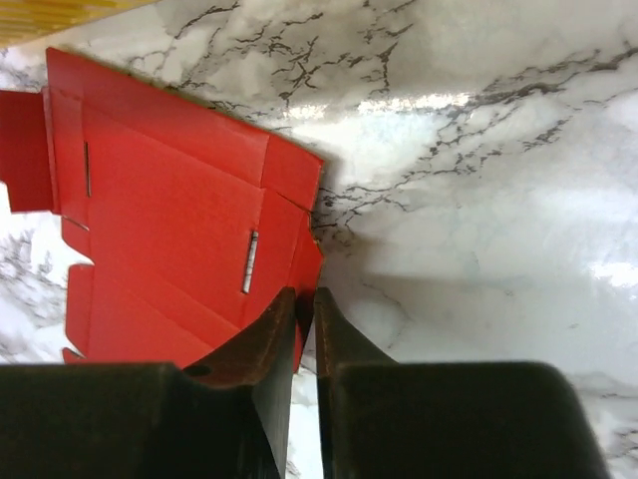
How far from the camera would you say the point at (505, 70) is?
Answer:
0.112 m
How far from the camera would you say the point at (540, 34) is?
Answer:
0.106 m
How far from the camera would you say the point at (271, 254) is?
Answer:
0.169 m
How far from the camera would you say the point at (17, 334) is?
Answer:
0.355 m
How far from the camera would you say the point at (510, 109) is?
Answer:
0.115 m
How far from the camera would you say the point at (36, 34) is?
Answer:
0.199 m
